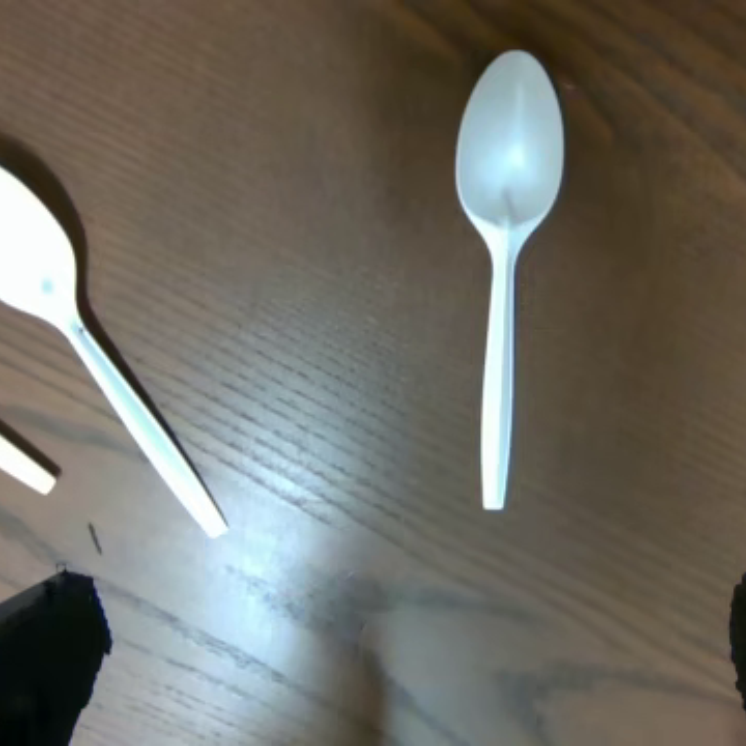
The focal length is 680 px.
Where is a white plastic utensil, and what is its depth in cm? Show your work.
Position in the image: (512, 135)
Edges: (509, 52), (509, 465)
Size in pixels = 465 - 52 = 413 px
Physical size ≈ 15.1 cm
Depth = focal length · physical size / size in pixels = 680 · 15.1 / 413 = 24.9 cm
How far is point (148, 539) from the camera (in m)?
0.275
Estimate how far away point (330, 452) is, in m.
0.268
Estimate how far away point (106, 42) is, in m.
0.236
